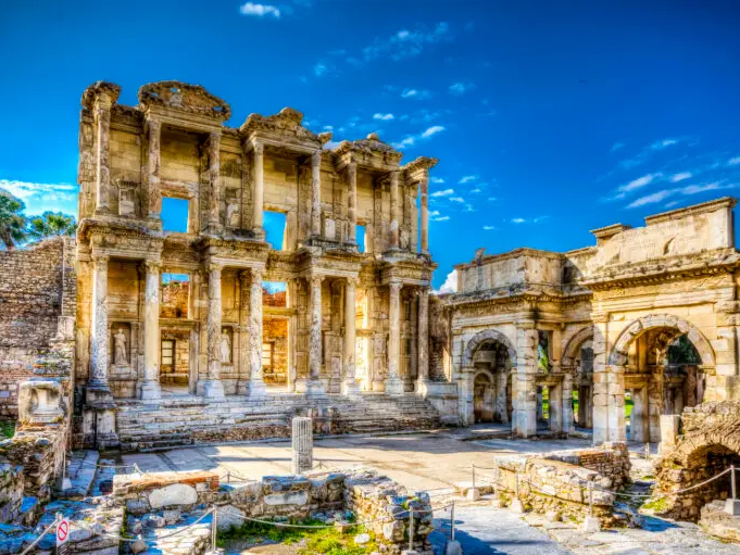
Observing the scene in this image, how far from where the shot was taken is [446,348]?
28918mm

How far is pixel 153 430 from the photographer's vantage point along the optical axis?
63.2 feet

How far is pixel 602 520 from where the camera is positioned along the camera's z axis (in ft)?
32.2

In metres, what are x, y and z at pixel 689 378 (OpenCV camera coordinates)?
(13.54, 4.28, 25.96)

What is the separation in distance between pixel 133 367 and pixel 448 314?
13717 millimetres

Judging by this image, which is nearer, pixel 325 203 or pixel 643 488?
pixel 643 488

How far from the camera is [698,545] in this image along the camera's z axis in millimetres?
9092

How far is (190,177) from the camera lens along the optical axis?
2453 cm

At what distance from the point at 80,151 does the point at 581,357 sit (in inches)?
941

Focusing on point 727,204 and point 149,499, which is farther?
point 727,204

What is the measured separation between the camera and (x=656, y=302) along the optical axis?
17054 millimetres

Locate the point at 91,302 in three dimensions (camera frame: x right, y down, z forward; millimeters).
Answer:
(-9603, 862, 21459)

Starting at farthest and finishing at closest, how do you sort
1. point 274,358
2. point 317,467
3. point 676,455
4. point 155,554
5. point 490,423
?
point 274,358, point 490,423, point 317,467, point 676,455, point 155,554

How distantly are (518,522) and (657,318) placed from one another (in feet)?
30.0

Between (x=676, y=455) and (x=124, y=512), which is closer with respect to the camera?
(x=124, y=512)

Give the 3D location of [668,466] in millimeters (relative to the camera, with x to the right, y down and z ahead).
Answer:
(5818, 3681, 11930)

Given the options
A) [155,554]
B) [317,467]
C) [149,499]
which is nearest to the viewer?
[155,554]

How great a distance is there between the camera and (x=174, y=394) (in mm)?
22861

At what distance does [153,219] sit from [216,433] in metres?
7.78

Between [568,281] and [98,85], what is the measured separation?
18.0 m

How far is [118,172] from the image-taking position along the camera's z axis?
75.5 feet

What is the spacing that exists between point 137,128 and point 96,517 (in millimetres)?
18757

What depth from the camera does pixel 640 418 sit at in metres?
20.2
